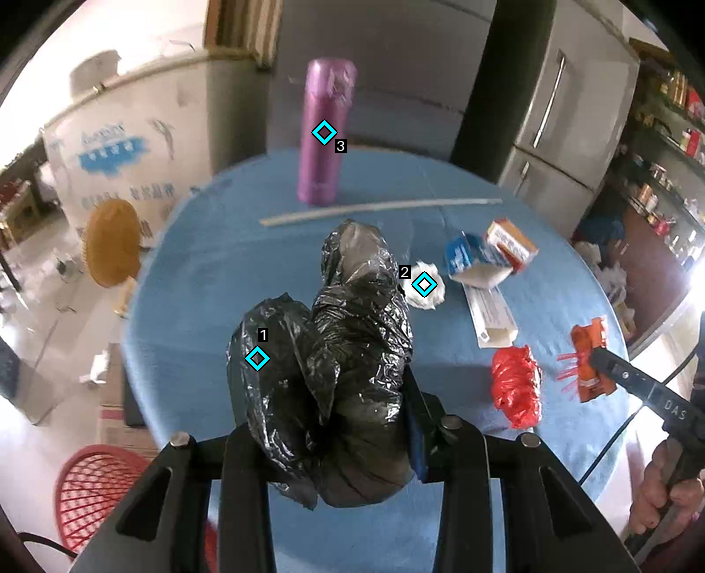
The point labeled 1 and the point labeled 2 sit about 22.7 centimeters from each other.
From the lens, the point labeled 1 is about 6.5 centimeters away.
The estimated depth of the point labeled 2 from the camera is 26.8 centimeters.
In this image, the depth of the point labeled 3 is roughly 30.9 centimeters.
